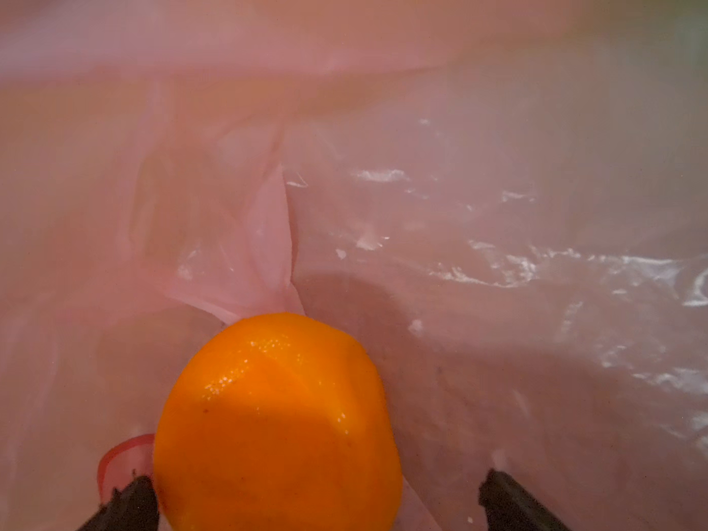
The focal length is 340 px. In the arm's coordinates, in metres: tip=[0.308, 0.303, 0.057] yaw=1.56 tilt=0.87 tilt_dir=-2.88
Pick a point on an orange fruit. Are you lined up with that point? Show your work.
Orange fruit: pixel (246, 518)
Going straight down, the gripper lands at: (317, 491)
Offset right in the picture ~ -0.015 m
Offset up in the picture ~ -0.004 m
Picture right, in the arm's axes = (cos(yaw), sin(yaw)) = (cos(1.56), sin(1.56)) = (0.011, 1.000)
Picture up, in the arm's axes = (-sin(yaw), cos(yaw)) = (-1.000, 0.011)
Move = offset right * picture right + offset up * picture up = -0.015 * (0.011, 1.000) + (-0.004) * (-1.000, 0.011) = (0.004, -0.015) m
Goal = tip + move = (0.308, 0.303) + (0.004, -0.015) = (0.312, 0.288) m
Distance to move = sqrt(0.004**2 + (-0.015)**2) = 0.016 m
Lined up (within 0.02 m)? 0.016 < 0.02, so yes
